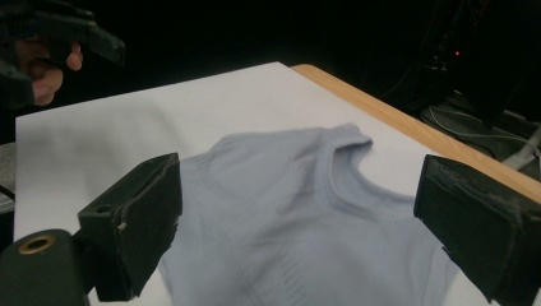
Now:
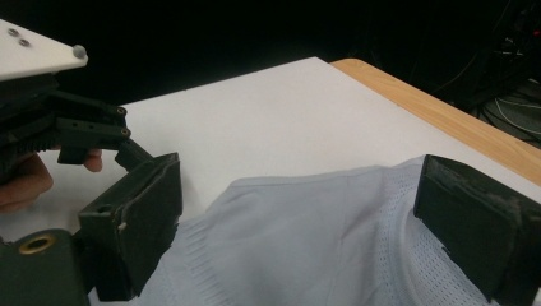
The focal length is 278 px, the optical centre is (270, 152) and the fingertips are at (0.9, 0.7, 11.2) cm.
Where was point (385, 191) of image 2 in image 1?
[321, 140]
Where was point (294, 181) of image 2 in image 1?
[264, 134]
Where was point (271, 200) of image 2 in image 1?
[250, 145]
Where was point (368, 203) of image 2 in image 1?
[309, 145]
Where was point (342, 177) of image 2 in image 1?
[295, 132]
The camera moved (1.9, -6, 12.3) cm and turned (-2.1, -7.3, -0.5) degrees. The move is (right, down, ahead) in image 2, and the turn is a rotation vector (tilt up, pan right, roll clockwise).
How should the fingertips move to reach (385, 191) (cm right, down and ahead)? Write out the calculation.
Same point in image 1: (321, 140)
Lens distortion: small
Without the rotation = (321, 140) rotated by (2.1, 7.3, 0.5) degrees = (359, 130)
Parallax in y = 130 − 191 = -61 px
Pixels from centre = 130 − 152 = -22 px
Depth = (focal length × move down − pixels from centre × move ahead) / parallax = (278 × (-6) − (-22) × 12.3) / (-61) = (-1668 − (-270.6)) / (-61) = -1397.4 / (-61) = 22.9 cm
Right of the camera = (x − centre x) × depth / focal length = (385 − 270) × 22.9 / 278 = 9.5 cm
Down from the camera = (y − centre y) × depth / focal length = (191 − 152) × 22.9 / 278 = 3.2 cm
From the fingertips = (right, down, depth) − fingertips = (9.5, 3.2, 22.9) − (0.9, 0.7, 11.2) = (8.6, 2.5, 11.7) cm
Is that point where the fingertips would close? no
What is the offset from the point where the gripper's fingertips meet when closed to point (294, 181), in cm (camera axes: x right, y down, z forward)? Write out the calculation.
Same point in image 1: (264, 134)
Lens distortion: small
Without the rotation = (264, 134) rotated by (2.1, 7.3, 0.5) degrees = (300, 124)
Parallax in y = 124 − 181 = -57 px
Pixels from centre = 124 − 152 = -28 px
Depth = (focal length × move down − pixels from centre × move ahead) / parallax = (278 × (-6) − (-28) × 12.3) / (-57) = (-1668 − (-344.4)) / (-57) = -1323.6 / (-57) = 23.2 cm
Right of the camera = (x − centre x) × depth / focal length = (294 − 270) × 23.2 / 278 = 2.0 cm
Down from the camera = (y − centre y) × depth / focal length = (181 − 152) × 23.2 / 278 = 2.4 cm
From the fingertips = (right, down, depth) − fingertips = (2.0, 2.4, 23.2) − (0.9, 0.7, 11.2) = (1.1, 1.7, 12.0) cm
Is that point where the fingertips would close? no
